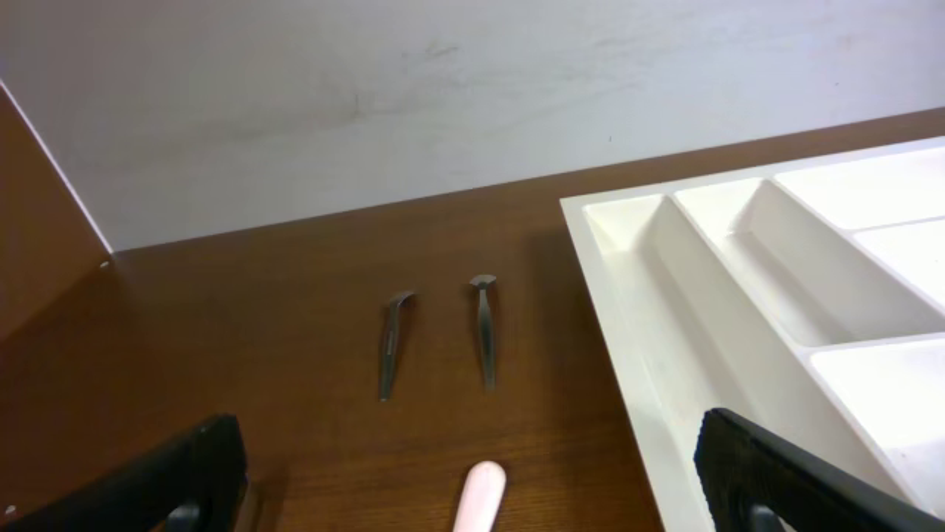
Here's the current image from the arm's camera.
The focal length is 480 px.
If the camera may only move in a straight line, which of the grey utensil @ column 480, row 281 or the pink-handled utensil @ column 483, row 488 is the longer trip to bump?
The grey utensil.
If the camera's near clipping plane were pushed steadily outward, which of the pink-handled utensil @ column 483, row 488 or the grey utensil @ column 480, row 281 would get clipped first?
The pink-handled utensil.
